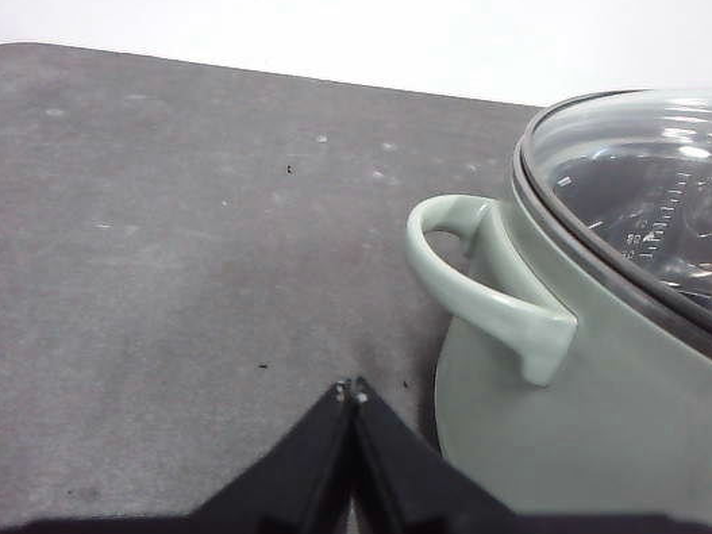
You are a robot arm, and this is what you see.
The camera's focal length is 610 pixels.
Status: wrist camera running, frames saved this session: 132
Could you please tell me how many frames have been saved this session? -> 132 frames
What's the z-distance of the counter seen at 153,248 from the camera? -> Approx. 39.4 cm
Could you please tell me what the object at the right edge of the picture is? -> A pale green lidded pot
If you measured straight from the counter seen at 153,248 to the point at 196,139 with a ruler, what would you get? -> Approx. 18.2 cm
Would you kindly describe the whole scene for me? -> A pale green pot with a clear lid sits on a dark grey, speckled surface, partly cut off by the picture's edge. The background beyond the surface is plain white. Dark gripper fingers are visible in the foreground.
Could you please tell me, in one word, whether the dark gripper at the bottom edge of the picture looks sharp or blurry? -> Blurry
